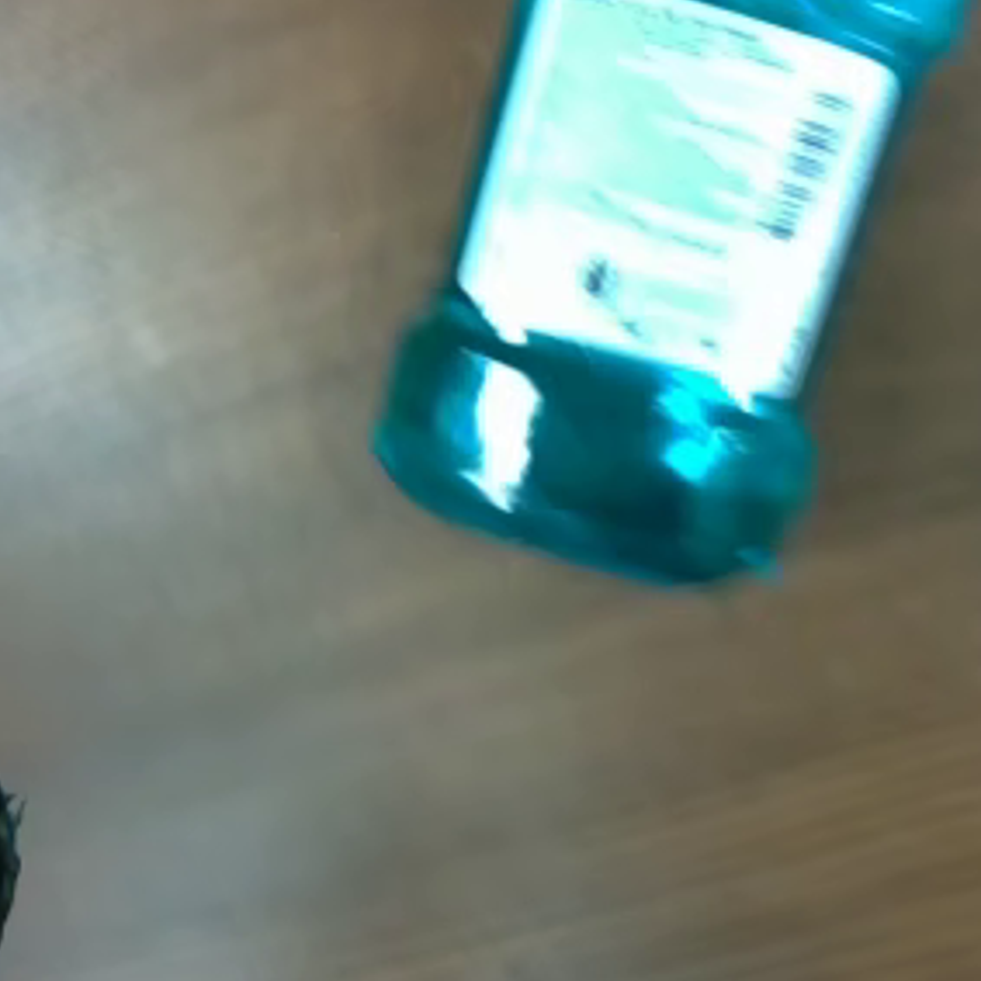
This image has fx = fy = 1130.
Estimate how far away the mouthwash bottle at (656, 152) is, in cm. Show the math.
Real span ≈ 6.1 cm
Edges: (494, 108), (862, 208)
Apparent span = √((862 − 494)² + (208 − 108)²) = 381 px
Distance = focal length × real span ÷ apparent span = 1130 × 6.1 ÷ 381 = 18.1 cm
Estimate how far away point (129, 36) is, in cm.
22.2
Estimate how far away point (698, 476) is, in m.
0.187
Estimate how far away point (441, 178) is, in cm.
22.3
